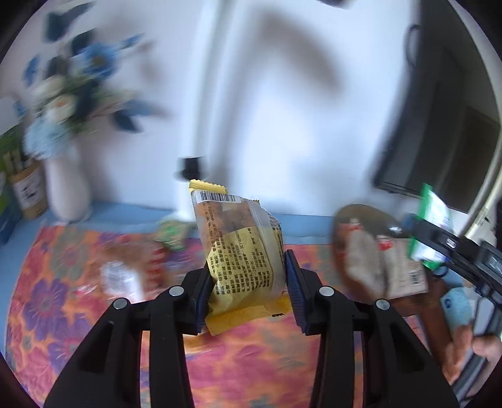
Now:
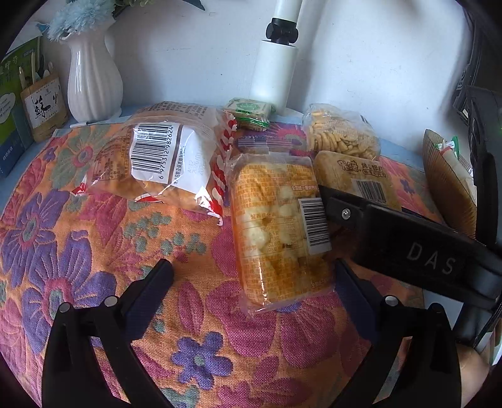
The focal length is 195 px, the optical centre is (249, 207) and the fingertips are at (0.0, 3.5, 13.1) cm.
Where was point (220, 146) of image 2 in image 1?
[149, 276]
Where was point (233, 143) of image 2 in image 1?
[161, 267]
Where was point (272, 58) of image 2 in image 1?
[186, 191]
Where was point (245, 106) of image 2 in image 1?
[172, 230]
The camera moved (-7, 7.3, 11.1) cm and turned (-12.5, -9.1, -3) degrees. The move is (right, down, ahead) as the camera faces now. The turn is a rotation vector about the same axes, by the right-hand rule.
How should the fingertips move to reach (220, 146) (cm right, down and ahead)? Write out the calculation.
In image 1: (149, 276)
Lens distortion: too large to triangulate
Depth ≈ 12.9 cm
Right of the camera ≈ -2.0 cm
Down from the camera ≈ -4.2 cm
From the fingertips = (right, down, depth) − fingertips = (-2.0, -4.2, 12.9) − (0.0, 3.5, 13.1) = (-2.0, -7.7, -0.2) cm
Would the fingertips close on that exact spot? no
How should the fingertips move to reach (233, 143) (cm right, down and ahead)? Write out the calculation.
In image 1: (161, 267)
Lens distortion: too large to triangulate
Depth ≈ 16.5 cm
Right of the camera ≈ -1.4 cm
Down from the camera ≈ -5.7 cm
From the fingertips = (right, down, depth) − fingertips = (-1.4, -5.7, 16.5) − (0.0, 3.5, 13.1) = (-1.4, -9.2, 3.4) cm
Would the fingertips close on that exact spot? no
